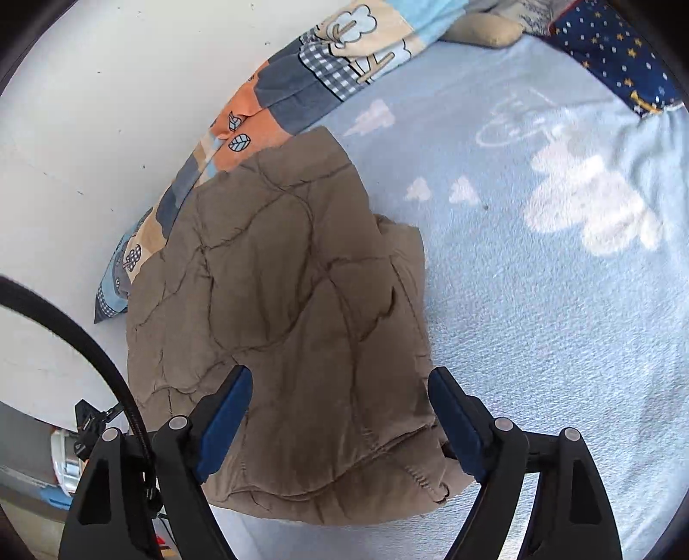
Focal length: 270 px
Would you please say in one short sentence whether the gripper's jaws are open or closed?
The gripper's jaws are open.

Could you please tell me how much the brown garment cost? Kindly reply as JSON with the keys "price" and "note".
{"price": null, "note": "The price can't be determined from the photo."}

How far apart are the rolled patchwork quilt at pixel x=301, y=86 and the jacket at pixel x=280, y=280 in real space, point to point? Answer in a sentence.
That's roughly 44.0 centimeters.

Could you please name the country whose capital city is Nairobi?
Kenya

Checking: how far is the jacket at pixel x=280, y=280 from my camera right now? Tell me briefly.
Maybe 17.3 centimeters.

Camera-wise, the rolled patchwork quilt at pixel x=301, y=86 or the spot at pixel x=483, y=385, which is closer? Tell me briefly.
The spot at pixel x=483, y=385, by the look of it.

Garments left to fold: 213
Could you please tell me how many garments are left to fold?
213 garments

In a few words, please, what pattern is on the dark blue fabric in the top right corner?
Small stars

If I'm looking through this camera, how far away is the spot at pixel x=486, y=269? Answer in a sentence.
I'd estimate 18.2 centimeters.

